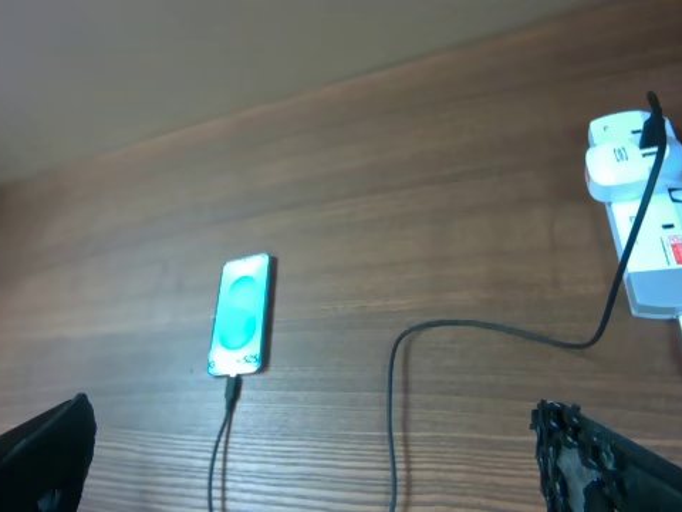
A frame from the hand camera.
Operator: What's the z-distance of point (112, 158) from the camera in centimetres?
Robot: ~82.5 cm
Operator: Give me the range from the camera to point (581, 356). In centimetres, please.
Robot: ~38.5 cm
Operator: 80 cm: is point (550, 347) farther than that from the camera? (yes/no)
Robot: no
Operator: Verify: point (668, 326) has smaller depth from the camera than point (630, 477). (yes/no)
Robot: no
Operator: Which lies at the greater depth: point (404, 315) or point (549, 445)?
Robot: point (404, 315)
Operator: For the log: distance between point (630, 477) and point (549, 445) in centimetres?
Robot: ~2.3 cm
